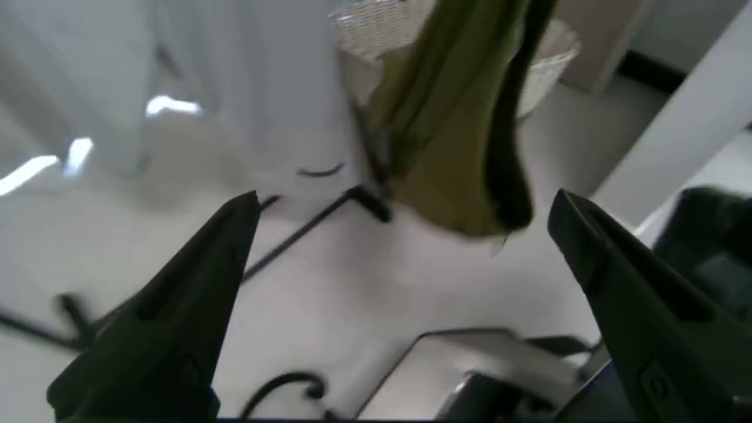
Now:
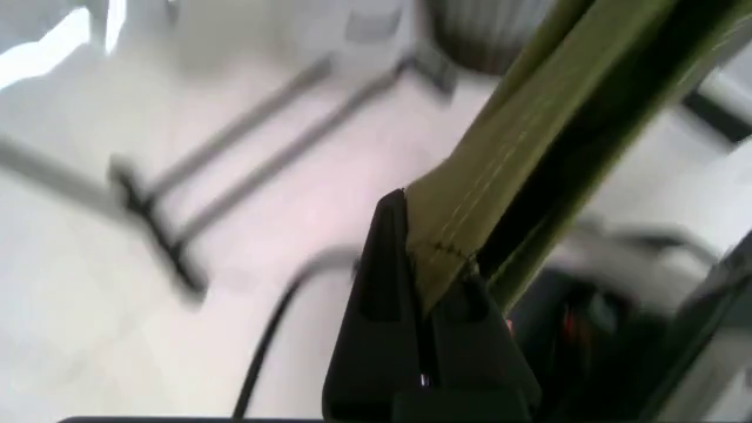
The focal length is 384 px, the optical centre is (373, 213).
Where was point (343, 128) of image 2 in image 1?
[294, 255]
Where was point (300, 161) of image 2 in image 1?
[253, 288]
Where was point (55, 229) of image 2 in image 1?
out of view
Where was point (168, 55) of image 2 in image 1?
[128, 192]
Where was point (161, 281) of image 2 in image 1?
hidden
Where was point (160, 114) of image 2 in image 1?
[115, 247]
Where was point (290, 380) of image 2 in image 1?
out of view
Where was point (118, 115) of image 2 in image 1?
[71, 250]
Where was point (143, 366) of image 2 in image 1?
out of view
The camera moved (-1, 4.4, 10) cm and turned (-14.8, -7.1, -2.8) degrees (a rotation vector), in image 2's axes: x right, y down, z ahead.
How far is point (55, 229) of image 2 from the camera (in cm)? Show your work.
Match in image 1: out of view, so can't triangulate
Estimated depth ≈ 86.9 cm
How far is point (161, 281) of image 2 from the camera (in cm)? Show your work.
Match in image 1: hidden, so can't triangulate
Estimated depth ≈ 80.7 cm
